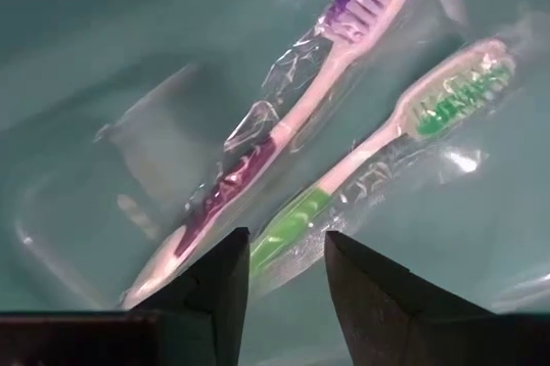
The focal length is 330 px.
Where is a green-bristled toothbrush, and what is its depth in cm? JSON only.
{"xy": [466, 80], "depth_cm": 9.9}
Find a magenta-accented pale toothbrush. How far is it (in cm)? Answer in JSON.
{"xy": [355, 21], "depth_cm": 9.4}
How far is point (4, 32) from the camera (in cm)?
10.7
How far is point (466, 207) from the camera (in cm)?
12.2
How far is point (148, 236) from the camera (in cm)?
13.9
